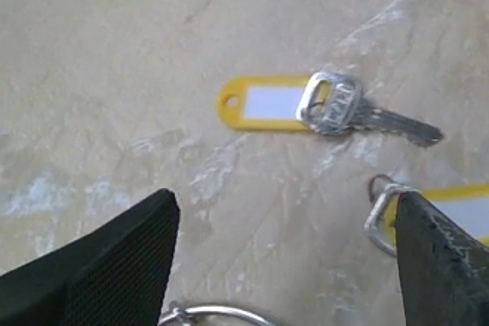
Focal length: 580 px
Which word wrongly describes where the yellow tag at (254, 102) is relative to the silver key at (346, 110), right or left?
Right
After a horizontal flip of the picture, would the yellow tag at (254, 102) sit further to the left or right than the silver key at (346, 110)?
Right
